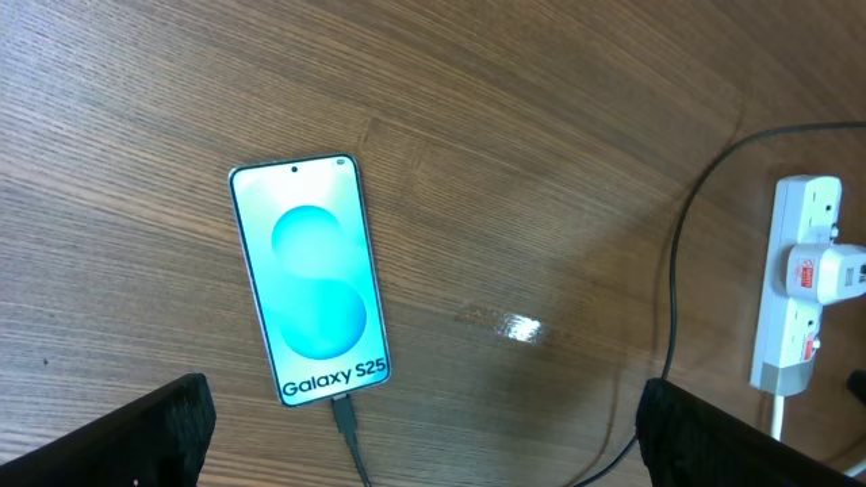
the phone at [299, 196] offset from gripper (L/R) = Left by 0.075 m
the power strip at [807, 194] camera range = 0.375 m
L/R offset from the gripper to the power strip at [807, 194] = Right by 0.323 m
gripper advance needed to reach the phone at [299, 196] = 0.163 m
